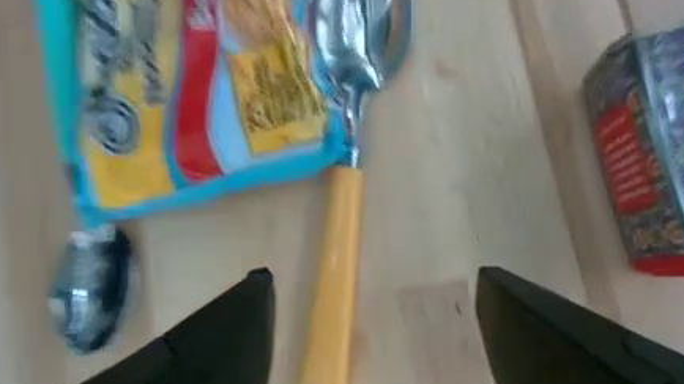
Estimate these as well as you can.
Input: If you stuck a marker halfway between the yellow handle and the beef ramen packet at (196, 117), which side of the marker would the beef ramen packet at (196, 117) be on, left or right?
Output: left
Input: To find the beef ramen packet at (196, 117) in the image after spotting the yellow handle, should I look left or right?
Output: left
